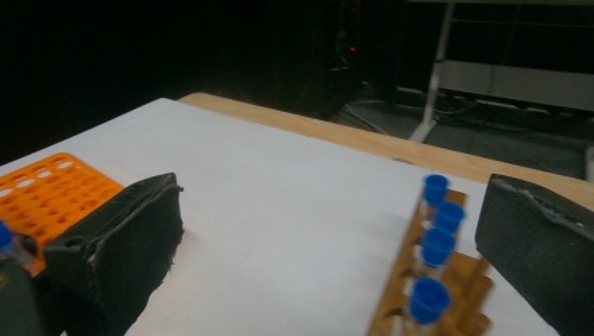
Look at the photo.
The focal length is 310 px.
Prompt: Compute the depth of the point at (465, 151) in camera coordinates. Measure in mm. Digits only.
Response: 1543

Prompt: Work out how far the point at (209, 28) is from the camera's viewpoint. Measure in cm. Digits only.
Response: 146.6

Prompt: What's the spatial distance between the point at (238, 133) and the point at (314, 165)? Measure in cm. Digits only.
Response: 17.0

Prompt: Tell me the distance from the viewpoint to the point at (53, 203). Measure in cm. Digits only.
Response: 33.3

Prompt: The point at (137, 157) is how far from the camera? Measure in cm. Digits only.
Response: 49.7

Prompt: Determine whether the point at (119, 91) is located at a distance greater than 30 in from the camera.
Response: Yep.

